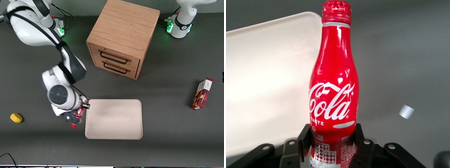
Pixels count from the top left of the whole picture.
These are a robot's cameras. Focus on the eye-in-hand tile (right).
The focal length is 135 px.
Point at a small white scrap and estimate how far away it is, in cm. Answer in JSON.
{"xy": [406, 112], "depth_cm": 32.9}
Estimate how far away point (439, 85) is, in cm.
32.1
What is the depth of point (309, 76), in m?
0.304
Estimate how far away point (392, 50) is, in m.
0.301
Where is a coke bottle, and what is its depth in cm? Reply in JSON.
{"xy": [333, 90], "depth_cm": 11.4}
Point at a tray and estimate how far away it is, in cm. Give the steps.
Position in the image: (265, 84)
Opposite edges: (274, 20), (274, 144)
Size in pixels = 144 - 20 = 124 px
Actual size ≈ 28.6 cm
Distance = focal length × actual size / size in pixels = 135 × 28.6 / 124 = 31.1 cm
